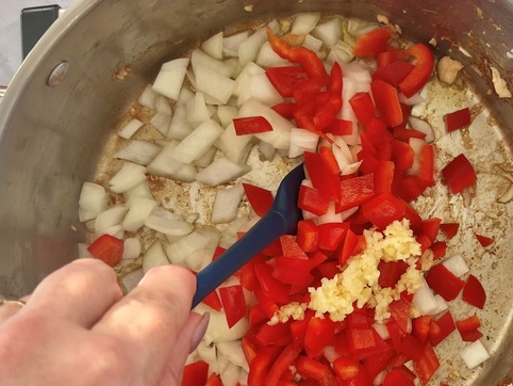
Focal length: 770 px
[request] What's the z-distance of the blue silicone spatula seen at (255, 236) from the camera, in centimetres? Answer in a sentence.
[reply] The camera sees the blue silicone spatula seen at (255, 236) at a depth of 41 cm.
